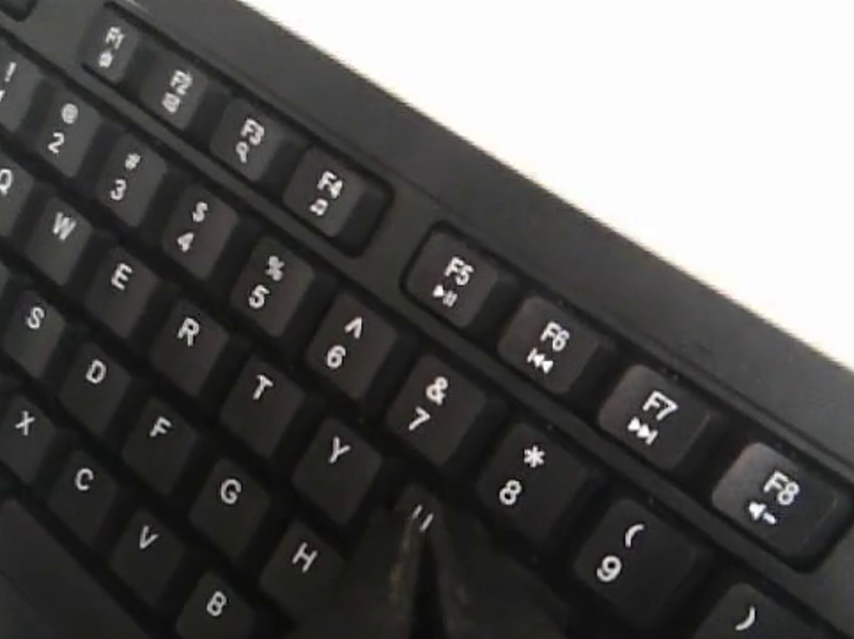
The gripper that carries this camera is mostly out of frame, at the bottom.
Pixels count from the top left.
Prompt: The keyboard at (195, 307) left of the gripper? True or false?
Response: true

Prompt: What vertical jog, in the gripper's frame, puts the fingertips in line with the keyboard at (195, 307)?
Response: up 2.9cm

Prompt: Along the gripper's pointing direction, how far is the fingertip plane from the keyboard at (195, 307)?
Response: approximately 5.8cm

